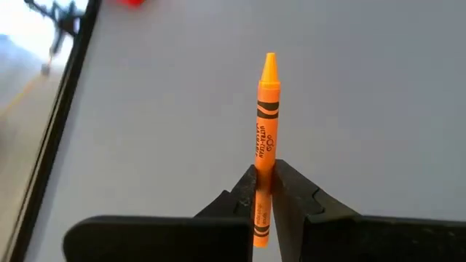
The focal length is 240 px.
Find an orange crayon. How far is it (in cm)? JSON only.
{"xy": [264, 124], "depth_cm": 9.3}
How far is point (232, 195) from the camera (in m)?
0.07
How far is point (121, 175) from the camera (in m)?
0.32
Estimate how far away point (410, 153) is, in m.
0.20
